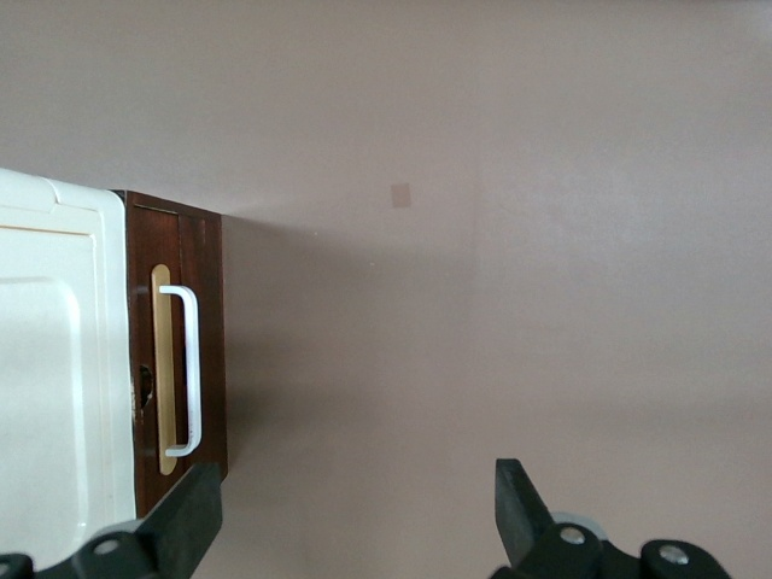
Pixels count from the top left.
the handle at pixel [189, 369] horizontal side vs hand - Left.
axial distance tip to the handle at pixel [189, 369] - 287 millimetres.
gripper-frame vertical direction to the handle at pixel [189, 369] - Down.
